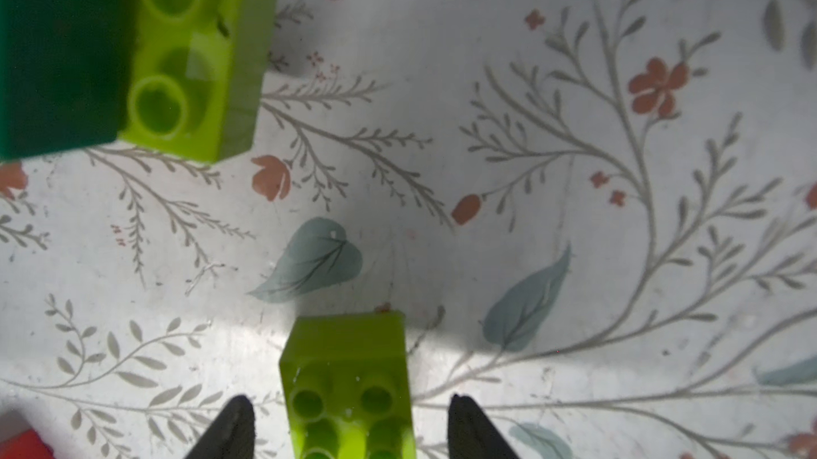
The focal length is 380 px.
- The distance from the gripper fingertips to the small lime green lego brick at (346, 385) is what? Give it in millimetres. Digits only.
= 11
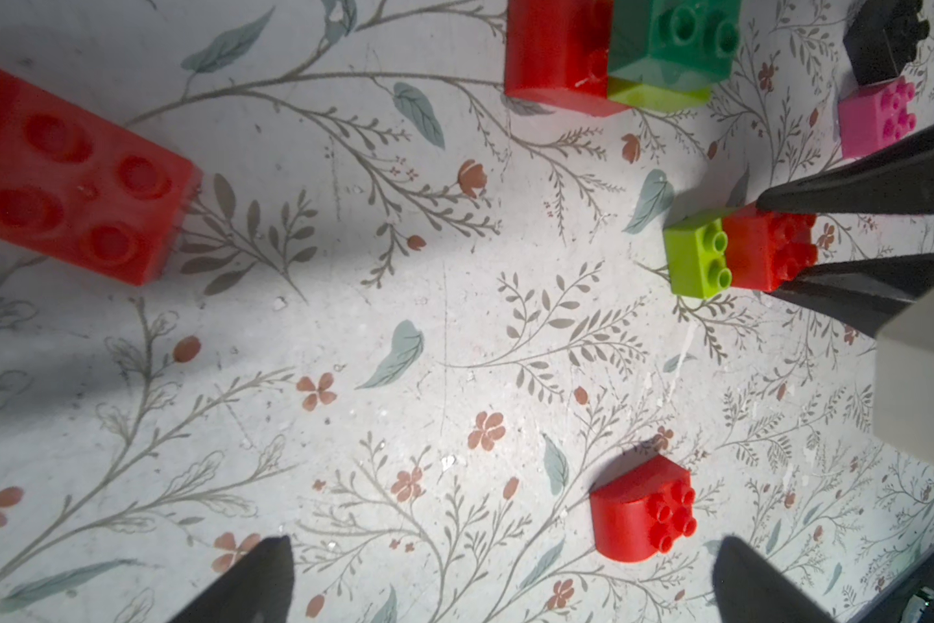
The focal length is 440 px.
- The distance from the gripper fingertips to the four-stud red brick at (50, 176) is what? Give it in millimetres. Digits only.
= 126
